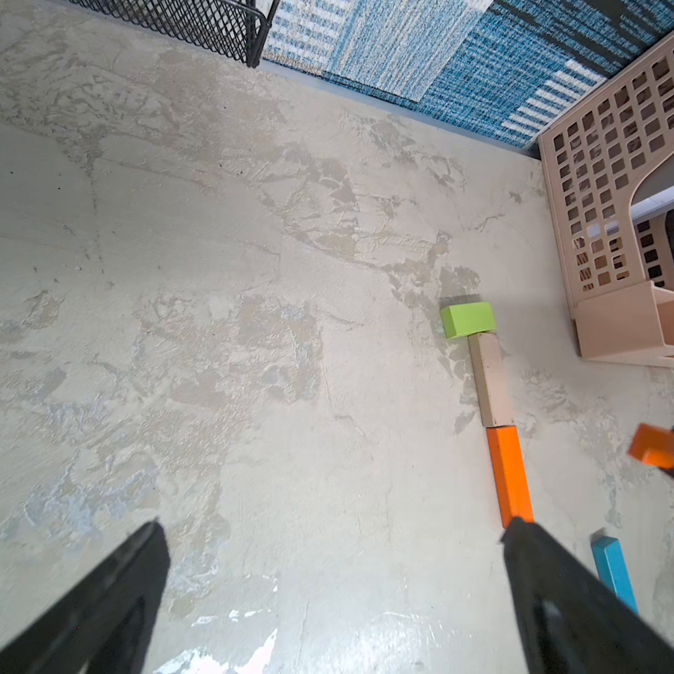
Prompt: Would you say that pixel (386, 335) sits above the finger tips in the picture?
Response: yes

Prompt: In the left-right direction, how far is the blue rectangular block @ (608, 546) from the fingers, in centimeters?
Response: 27.6 centimeters right

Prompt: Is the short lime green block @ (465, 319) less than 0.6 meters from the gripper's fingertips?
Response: yes

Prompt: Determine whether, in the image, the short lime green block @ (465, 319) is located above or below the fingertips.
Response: above

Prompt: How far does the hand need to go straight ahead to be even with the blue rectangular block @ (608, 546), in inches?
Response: approximately 7.9 inches

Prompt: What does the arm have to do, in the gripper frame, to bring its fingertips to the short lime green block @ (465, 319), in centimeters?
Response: 11.7 centimeters right, then 7.7 centimeters down, then 28.4 centimeters forward

